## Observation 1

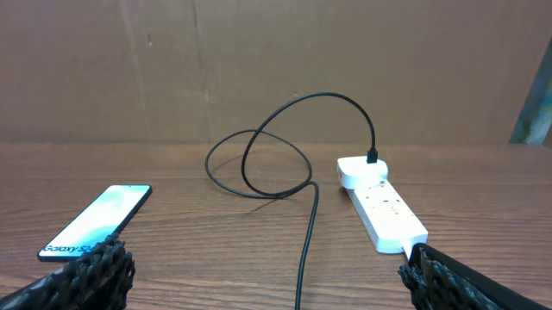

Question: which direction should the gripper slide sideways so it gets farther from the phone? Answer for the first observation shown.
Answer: right

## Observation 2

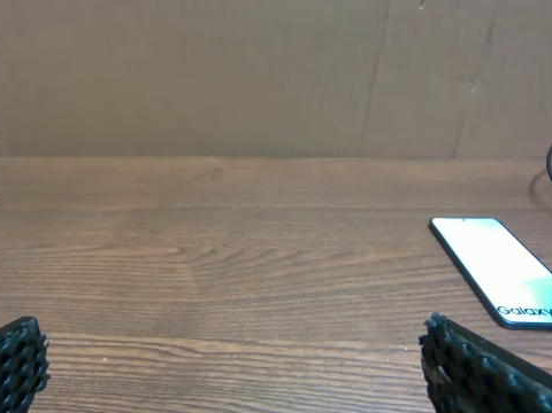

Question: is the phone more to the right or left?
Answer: right

